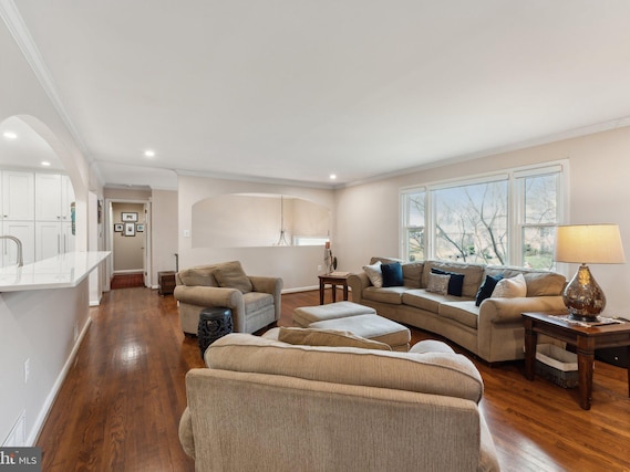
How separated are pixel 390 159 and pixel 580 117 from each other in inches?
85.0

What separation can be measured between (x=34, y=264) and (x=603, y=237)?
4.17 metres

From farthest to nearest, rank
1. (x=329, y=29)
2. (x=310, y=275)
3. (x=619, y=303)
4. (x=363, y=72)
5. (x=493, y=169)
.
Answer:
(x=310, y=275) > (x=493, y=169) > (x=619, y=303) > (x=363, y=72) > (x=329, y=29)

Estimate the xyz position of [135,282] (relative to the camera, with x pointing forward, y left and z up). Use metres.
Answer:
(7.74, 4.48, -1.16)

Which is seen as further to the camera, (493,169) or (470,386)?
(493,169)

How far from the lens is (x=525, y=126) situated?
10.2ft

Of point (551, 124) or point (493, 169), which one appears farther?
point (493, 169)

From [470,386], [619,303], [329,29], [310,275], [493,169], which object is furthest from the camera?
[310,275]

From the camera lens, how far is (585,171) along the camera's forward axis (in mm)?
3192

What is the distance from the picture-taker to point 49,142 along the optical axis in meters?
2.55

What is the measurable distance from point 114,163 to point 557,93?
540 centimetres

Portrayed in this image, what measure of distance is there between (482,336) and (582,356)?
0.77 m

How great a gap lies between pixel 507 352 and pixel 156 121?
398cm

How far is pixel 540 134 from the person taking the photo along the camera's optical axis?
11.0 ft

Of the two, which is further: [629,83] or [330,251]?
[330,251]

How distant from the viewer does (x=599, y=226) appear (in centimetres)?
238

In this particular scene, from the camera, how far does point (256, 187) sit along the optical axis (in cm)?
593

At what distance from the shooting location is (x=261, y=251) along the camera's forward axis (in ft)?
20.2

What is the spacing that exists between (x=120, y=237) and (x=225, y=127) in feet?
26.1

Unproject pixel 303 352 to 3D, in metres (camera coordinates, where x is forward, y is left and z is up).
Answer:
(1.12, 0.04, -0.42)

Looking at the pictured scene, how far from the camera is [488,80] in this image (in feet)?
7.11

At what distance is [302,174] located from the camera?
557cm

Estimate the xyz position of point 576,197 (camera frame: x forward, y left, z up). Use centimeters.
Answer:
(326, -280, 42)
